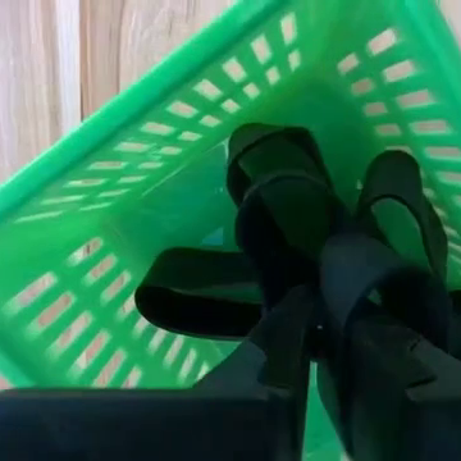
> Could you estimate how far the green basket seen at (27, 256) is from the fingertips of the gripper? Answer in a sentence.
I estimate 0.075 m.
